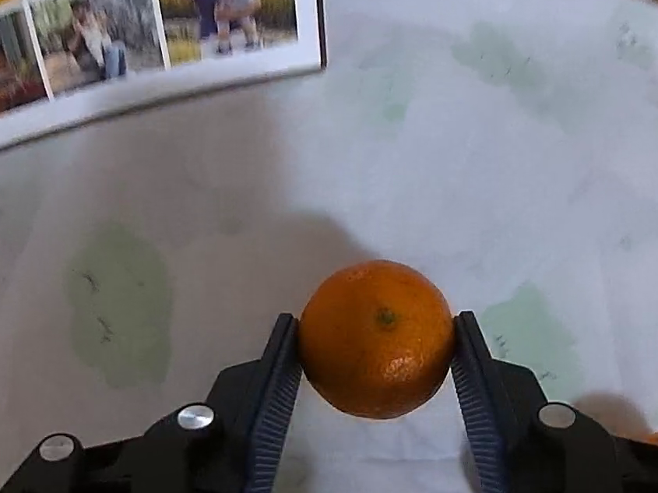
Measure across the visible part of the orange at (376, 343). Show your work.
Actual size: about 3.9 cm
Endpoints: (376, 261), (376, 418)
Size in the image = 418 - 261 = 157 px
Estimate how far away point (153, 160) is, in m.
0.204
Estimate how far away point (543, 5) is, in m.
0.298
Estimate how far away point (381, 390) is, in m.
0.105
